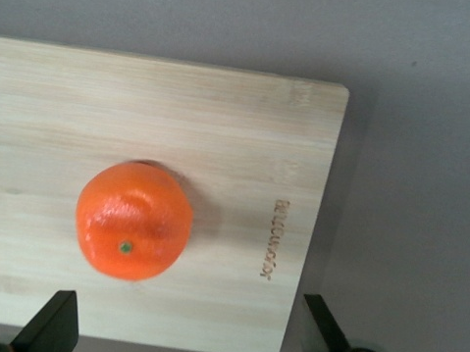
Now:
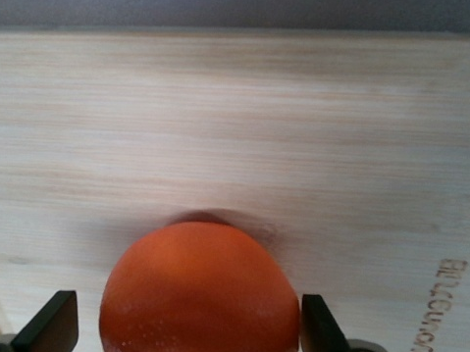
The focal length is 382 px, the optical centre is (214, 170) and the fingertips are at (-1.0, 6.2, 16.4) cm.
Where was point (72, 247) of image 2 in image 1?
[53, 182]
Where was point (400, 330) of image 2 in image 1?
[257, 250]
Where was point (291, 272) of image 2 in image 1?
[193, 205]
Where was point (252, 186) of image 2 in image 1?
[172, 147]
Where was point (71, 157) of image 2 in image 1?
[65, 120]
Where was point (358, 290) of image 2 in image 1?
[231, 220]
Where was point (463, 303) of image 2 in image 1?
[290, 230]
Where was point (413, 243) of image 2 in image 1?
[260, 189]
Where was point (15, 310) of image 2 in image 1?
[1, 231]
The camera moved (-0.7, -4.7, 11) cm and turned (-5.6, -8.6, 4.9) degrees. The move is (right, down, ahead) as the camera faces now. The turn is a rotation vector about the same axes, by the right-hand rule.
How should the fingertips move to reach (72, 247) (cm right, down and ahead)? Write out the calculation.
In image 1: (53, 182)
Lens distortion: small
With the camera's turn undone = (53, 182) rotated by (5.6, 8.6, -4.9) degrees = (117, 156)
Disparity in y = 156 - 247 = -91 px
Pixels from centre = 156 - 170 = -14 px
Depth = (focal length × move down - pixels from centre × move ahead) / disparity = (382 × (-4.7) - (-14) × 11) / (-91) = (-1795.4 - (-154)) / (-91) = -1641.4 / (-91) = 18.0 cm
Right of the camera = (x - centre x) × depth / focal length = (72 - 214) × 18.0 / 382 = -6.7 cm
Down from the camera = (y - centre y) × depth / focal length = (247 - 170) × 18.0 / 382 = 3.6 cm
From the fingertips = (right, down, depth) - fingertips = (-6.7, 3.6, 18.0) - (-1.0, 6.2, 16.4) = (-5.7, -2.6, 1.6) cm
Between the fingers? no
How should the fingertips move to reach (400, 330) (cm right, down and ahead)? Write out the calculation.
In image 1: (257, 250)
Lens distortion: small
With the camera's turn undone = (257, 250) rotated by (5.6, 8.6, -4.9) degrees = (321, 207)
Disparity in y = 207 - 330 = -123 px
Pixels from centre = 207 - 170 = 37 px
Depth = (focal length × move down - pixels from centre × move ahead) / disparity = (382 × (-4.7) - 37 × 11) / (-123) = (-1795.4 - 407) / (-123) = -2202.4 / (-123) = 17.9 cm
Right of the camera = (x - centre x) × depth / focal length = (400 - 214) × 17.9 / 382 = 8.7 cm
Down from the camera = (y - centre y) × depth / focal length = (330 - 170) × 17.9 / 382 = 7.5 cm
From the fingertips = (right, down, depth) - fingertips = (8.7, 7.5, 17.9) - (-1.0, 6.2, 16.4) = (9.7, 1.3, 1.5) cm
Between the fingers? no
